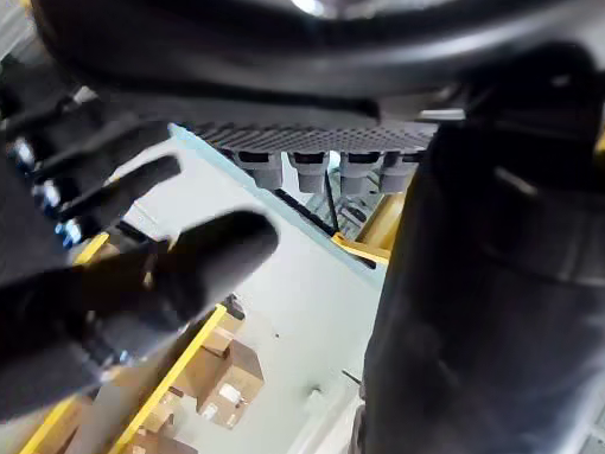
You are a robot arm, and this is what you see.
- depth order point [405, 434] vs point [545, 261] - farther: Point [405, 434].
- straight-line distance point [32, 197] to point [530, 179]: 18.8cm.
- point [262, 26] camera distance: 4.6cm.
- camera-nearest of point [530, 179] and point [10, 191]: Point [530, 179].
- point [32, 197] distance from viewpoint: 16.3cm.
